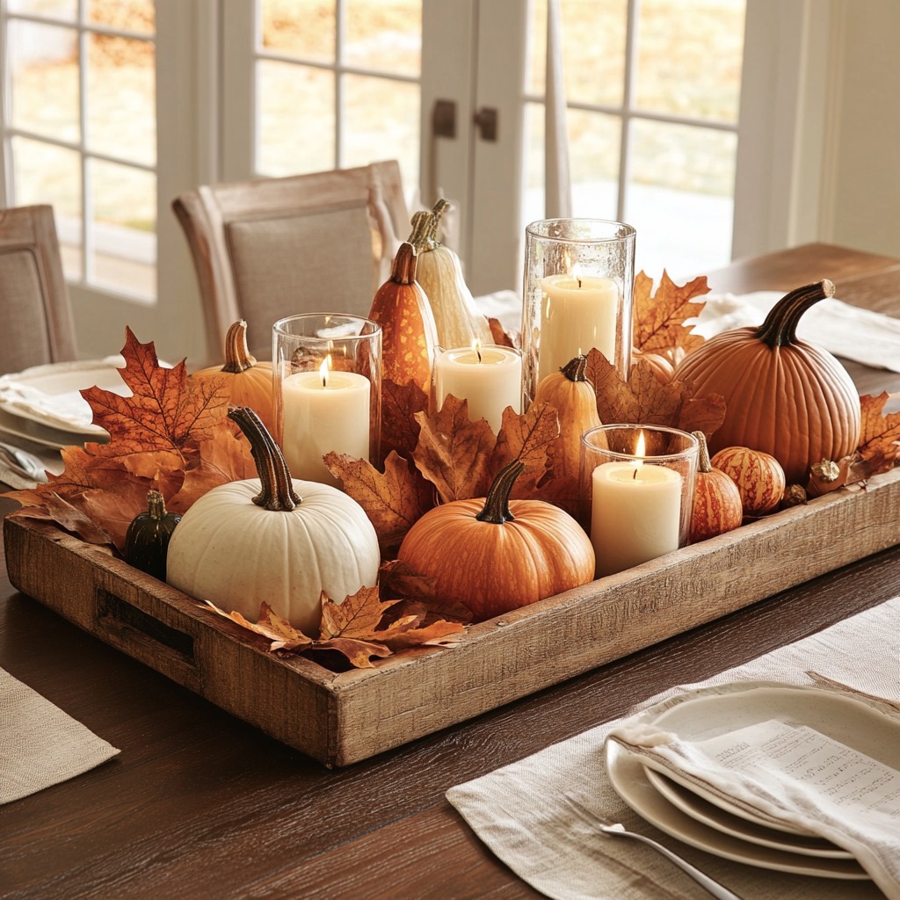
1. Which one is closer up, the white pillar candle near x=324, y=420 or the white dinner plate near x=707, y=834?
the white dinner plate
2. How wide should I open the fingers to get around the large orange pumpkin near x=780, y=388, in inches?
approx. 7in
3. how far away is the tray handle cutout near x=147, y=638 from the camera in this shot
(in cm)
approx. 156cm
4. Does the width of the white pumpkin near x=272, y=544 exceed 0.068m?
yes
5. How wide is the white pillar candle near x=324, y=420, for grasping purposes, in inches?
approx. 3in
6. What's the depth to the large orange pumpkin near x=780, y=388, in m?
approx. 1.79m
